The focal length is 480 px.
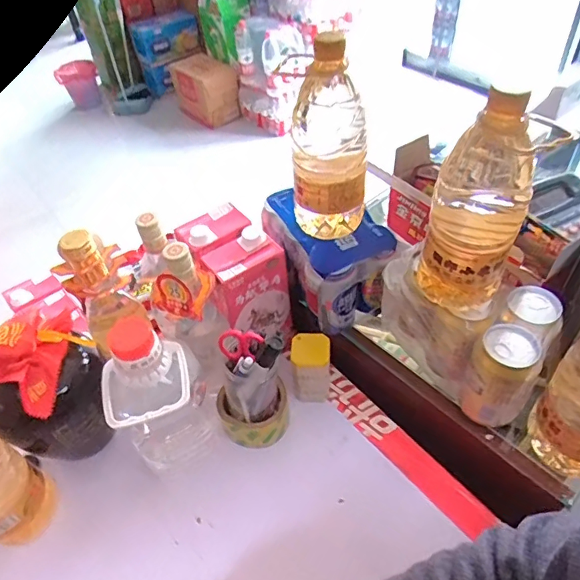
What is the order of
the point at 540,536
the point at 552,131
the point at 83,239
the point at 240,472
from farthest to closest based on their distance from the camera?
the point at 552,131 → the point at 240,472 → the point at 83,239 → the point at 540,536

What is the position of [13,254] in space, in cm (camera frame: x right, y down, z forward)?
(-125.6, -15.9, 216.5)

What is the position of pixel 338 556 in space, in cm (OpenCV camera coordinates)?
(5.5, 30.5, 54.5)

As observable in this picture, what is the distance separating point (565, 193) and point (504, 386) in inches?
16.51

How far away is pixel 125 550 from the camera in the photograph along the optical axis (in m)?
0.558

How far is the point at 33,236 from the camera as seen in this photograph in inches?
84.87

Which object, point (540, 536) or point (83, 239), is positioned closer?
point (540, 536)

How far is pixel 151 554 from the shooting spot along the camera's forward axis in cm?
55.2

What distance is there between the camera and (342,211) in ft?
1.875

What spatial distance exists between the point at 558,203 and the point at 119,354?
66.9cm

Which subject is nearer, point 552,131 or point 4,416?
point 4,416

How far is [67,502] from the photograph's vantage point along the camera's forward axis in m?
0.592

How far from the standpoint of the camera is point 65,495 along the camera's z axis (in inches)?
23.45

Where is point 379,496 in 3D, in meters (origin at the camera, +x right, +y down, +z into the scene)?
(0.108, 0.250, 0.577)

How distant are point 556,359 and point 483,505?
0.216 m

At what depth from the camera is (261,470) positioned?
0.607 metres

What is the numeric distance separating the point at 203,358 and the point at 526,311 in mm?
383

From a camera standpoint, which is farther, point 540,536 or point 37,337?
point 37,337

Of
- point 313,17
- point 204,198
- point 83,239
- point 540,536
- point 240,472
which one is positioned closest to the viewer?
point 540,536

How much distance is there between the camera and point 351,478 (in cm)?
59.2

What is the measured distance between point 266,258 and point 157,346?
0.177 meters

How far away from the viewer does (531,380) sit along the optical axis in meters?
0.467

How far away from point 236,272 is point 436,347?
0.250 m
